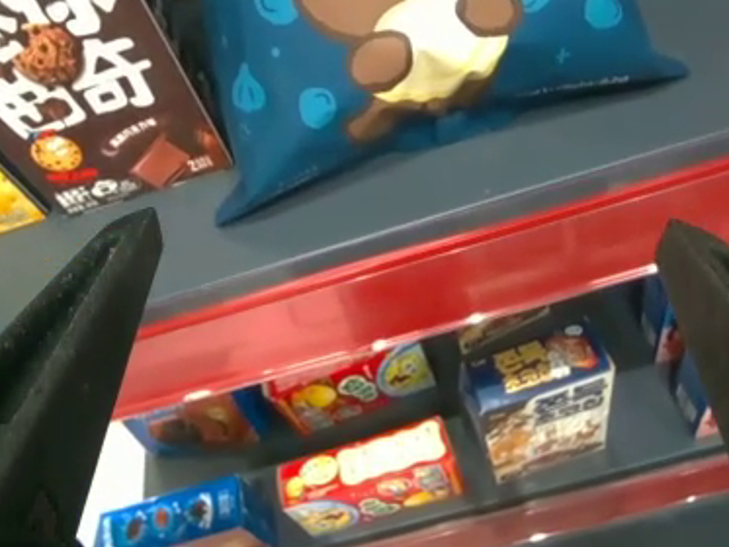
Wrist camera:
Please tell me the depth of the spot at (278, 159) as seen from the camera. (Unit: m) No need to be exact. ~0.25m.
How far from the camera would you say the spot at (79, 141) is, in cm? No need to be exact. ~27cm.
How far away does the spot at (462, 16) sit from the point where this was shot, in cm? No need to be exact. ~22cm.
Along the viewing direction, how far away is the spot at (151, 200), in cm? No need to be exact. ~30cm.
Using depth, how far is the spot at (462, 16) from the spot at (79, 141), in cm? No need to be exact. ~17cm.
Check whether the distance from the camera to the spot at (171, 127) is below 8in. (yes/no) No.
